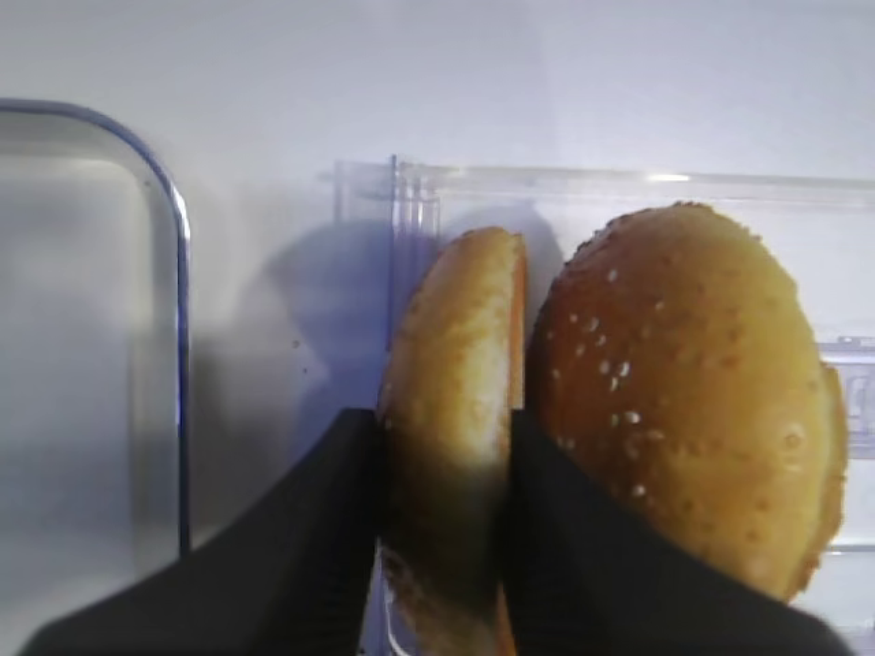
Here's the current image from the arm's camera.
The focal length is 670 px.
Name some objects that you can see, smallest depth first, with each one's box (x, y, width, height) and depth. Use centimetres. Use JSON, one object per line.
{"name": "clear glass tray", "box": [0, 100, 189, 553], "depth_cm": 18.2}
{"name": "clear plastic container", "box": [391, 160, 484, 489], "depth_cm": 20.9}

